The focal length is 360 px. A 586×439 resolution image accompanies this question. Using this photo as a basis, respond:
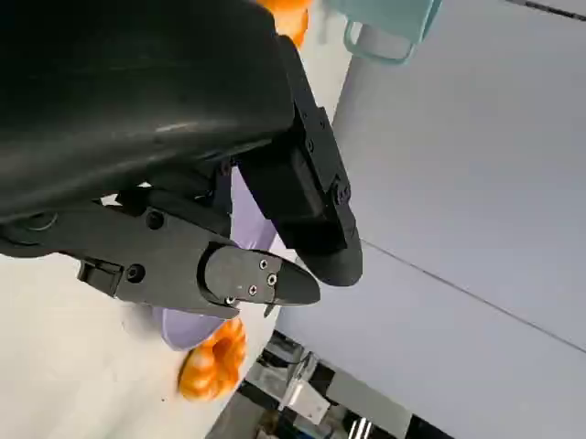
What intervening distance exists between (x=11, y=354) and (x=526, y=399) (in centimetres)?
68.1

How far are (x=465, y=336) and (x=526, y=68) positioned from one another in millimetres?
404

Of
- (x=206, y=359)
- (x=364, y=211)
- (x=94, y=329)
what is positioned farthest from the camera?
(x=364, y=211)

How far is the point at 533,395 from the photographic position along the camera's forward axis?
0.565 meters

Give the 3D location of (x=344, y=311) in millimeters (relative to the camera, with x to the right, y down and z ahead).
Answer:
(88, 170, 676)

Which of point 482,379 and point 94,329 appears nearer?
point 94,329

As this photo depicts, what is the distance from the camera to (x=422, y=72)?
478mm

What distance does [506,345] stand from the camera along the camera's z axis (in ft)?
1.833

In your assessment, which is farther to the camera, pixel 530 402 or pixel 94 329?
pixel 530 402

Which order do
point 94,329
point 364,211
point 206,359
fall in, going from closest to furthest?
point 94,329 → point 206,359 → point 364,211

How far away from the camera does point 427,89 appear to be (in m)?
0.484

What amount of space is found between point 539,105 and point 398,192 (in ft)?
0.681

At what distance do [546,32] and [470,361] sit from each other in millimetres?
488

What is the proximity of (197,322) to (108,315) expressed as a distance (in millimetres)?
113

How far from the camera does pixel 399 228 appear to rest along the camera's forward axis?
1.871 feet

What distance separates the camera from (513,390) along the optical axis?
0.577 meters

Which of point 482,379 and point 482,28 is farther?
point 482,379

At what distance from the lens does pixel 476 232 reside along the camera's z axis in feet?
1.720

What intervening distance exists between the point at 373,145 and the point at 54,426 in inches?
18.97

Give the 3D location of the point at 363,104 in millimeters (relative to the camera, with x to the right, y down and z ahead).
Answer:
(96, -171, 526)

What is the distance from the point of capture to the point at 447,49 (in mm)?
455

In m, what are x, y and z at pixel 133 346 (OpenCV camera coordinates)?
(-0.136, 0.104, 0.296)

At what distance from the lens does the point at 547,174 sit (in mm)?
459
